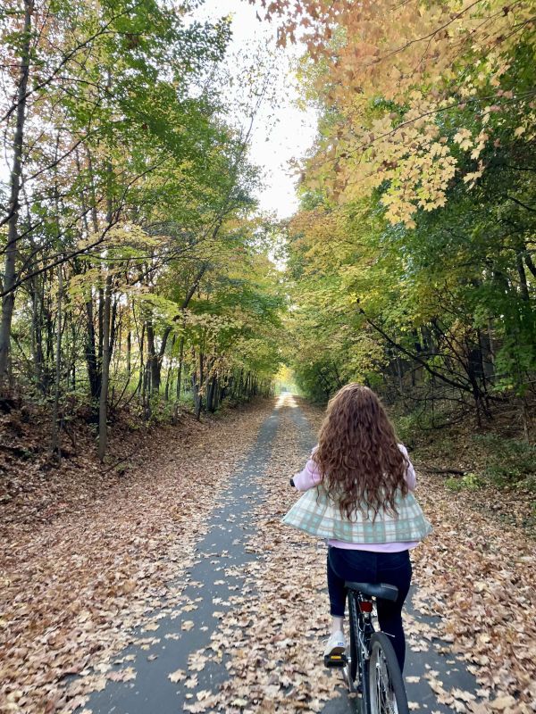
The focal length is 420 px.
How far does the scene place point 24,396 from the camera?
11602 millimetres

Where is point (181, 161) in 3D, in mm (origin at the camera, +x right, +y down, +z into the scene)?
(-1919, -4345, 9258)

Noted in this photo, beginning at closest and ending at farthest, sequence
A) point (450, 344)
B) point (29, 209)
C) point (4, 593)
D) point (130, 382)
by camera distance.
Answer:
point (4, 593), point (29, 209), point (450, 344), point (130, 382)

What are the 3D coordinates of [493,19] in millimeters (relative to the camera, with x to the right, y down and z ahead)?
(2191, -3284, 4039)

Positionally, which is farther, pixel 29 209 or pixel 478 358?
pixel 478 358

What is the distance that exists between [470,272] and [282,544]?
23.0 feet

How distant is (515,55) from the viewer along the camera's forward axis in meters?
4.96

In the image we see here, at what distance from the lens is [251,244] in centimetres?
1911

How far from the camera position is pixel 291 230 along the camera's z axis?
14.4 metres

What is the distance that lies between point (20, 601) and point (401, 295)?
11.5 m

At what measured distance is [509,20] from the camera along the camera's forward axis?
401 cm

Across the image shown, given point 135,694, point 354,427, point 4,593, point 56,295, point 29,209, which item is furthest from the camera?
point 56,295

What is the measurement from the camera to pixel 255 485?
10.8 metres

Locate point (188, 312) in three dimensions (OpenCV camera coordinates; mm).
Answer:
(-2762, -1545, 14531)

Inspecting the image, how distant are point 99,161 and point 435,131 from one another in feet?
27.8

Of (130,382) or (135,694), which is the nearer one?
(135,694)

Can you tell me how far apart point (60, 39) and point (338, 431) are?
28.7 feet

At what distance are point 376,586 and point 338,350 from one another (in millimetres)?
17027

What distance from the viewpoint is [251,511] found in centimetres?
850

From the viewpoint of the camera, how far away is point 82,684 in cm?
355

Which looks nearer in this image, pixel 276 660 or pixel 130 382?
pixel 276 660

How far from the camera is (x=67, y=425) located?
41.4 feet

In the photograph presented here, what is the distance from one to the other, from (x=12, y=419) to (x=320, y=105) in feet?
44.9
